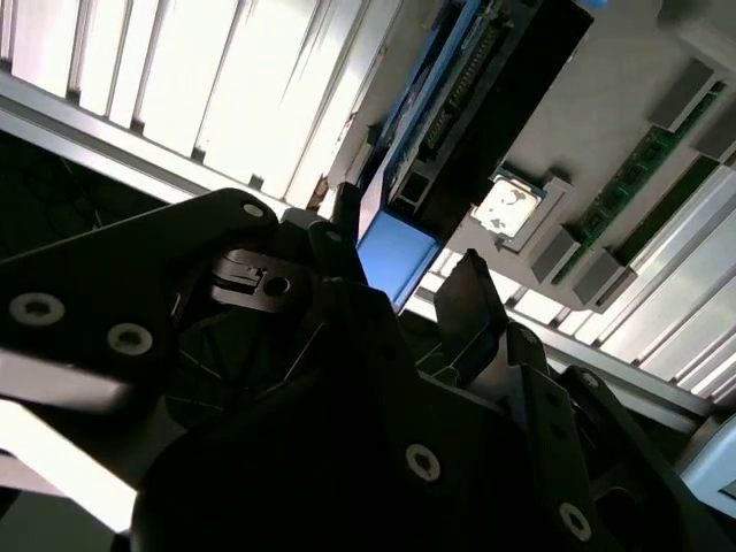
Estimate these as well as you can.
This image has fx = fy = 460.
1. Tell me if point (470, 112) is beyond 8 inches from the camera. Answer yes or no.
No
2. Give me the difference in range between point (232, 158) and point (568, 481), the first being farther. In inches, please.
8.4
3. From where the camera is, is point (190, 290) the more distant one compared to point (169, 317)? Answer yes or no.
Yes
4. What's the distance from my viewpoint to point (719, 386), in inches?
14.4
